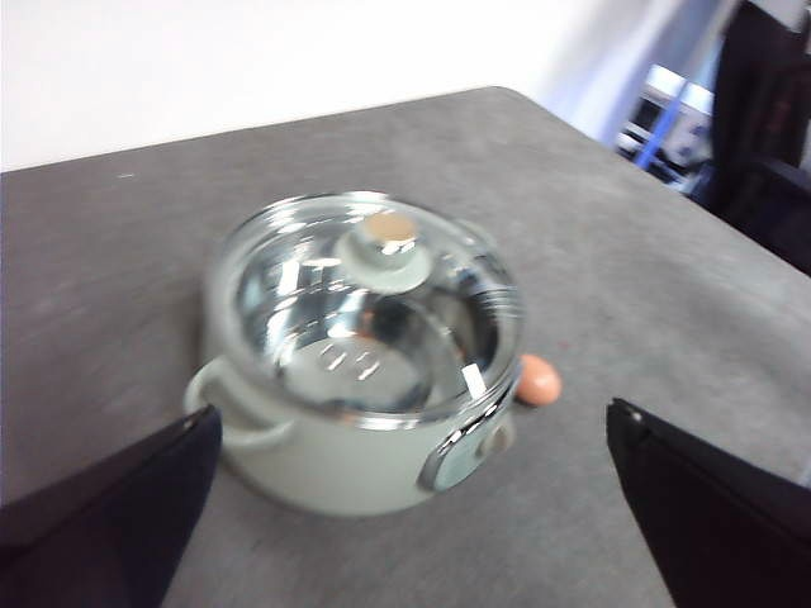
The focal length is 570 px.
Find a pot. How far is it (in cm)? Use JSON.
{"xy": [361, 443], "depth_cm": 35.6}
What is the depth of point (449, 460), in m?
0.39
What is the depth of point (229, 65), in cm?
74.7
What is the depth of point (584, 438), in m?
0.55
